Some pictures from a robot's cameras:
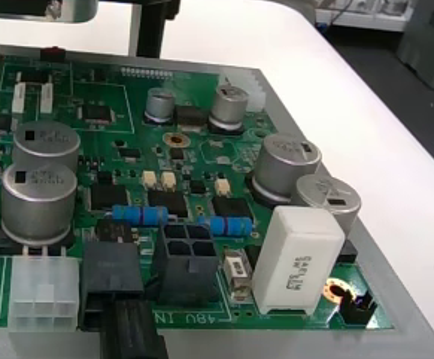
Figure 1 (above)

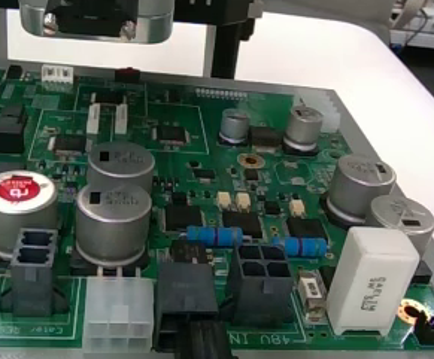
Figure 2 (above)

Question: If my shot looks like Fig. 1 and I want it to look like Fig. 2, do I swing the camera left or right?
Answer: Left

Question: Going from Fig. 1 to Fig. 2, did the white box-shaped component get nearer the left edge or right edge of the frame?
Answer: Right edge

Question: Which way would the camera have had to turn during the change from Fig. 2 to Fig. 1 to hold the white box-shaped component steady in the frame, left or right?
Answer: Left

